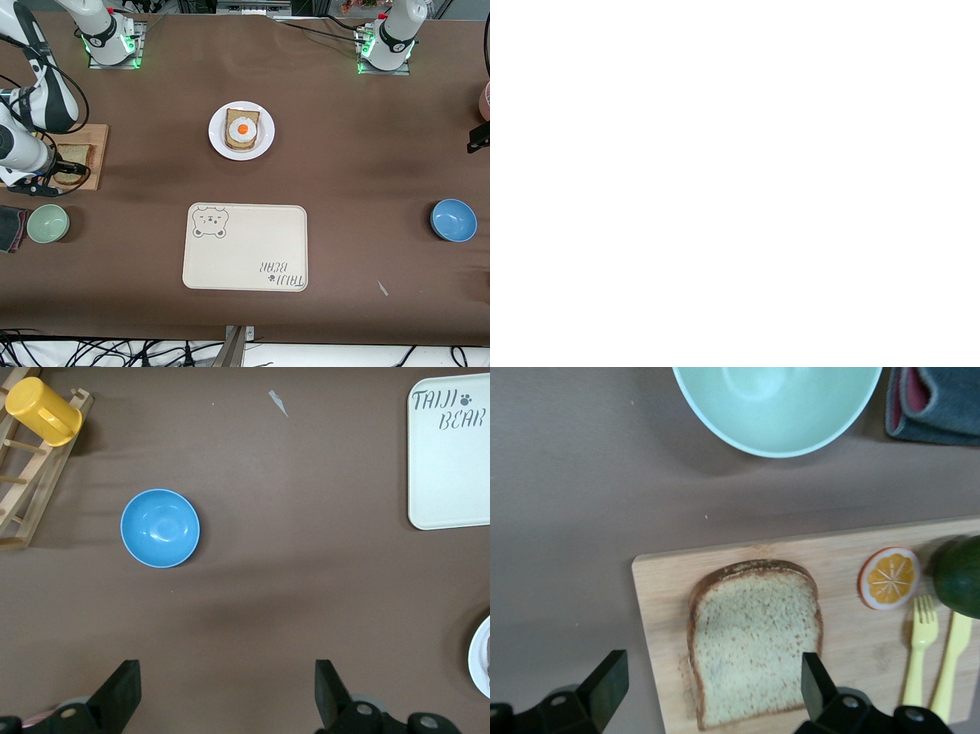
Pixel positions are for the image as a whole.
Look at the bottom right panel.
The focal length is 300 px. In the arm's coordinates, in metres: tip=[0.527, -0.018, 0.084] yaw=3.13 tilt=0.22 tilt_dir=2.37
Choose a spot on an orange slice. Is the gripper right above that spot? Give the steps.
Orange slice: at (888, 577)
Spot straight below the gripper: (708, 611)
Offset right in the image ≈ 0.156 m
Offset up in the image ≈ 0.012 m
Image right, in the arm's axes = (cos(yaw), sin(yaw)) = (cos(3.13), sin(3.13)) = (-1.000, 0.012)
Image up, in the arm's axes = (-sin(yaw), cos(yaw)) = (-0.012, -1.000)
Move = offset right × image right + offset up × image up = 0.156 × (-1.000, 0.012) + 0.012 × (-0.012, -1.000) = (-0.156, -0.010) m
New position = tip + move = (0.527, -0.018) + (-0.156, -0.010) = (0.371, -0.028) m
Length of the move = √((-0.156)² + (-0.010)²) = 0.156 m
Lined up (within 0.02 m)? 0.156 ≥ 0.02, so no
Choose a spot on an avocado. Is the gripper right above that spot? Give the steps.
Avocado: at (962, 574)
Spot straight below the gripper: (708, 611)
Offset right in the image ≈ 0.190 m
Offset up in the image ≈ 0.024 m
Image right, in the arm's axes = (cos(yaw), sin(yaw)) = (cos(3.13), sin(3.13)) = (-1.000, 0.012)
Image up, in the arm's axes = (-sin(yaw), cos(yaw)) = (-0.012, -1.000)
Move = offset right × image right + offset up × image up = 0.190 × (-1.000, 0.012) + 0.024 × (-0.012, -1.000) = (-0.190, -0.022) m
New position = tip + move = (0.527, -0.018) + (-0.190, -0.022) = (0.337, -0.040) m
Length of the move = √((-0.190)² + (-0.022)²) = 0.191 m
Lined up (within 0.02 m)? 0.191 ≥ 0.02, so no
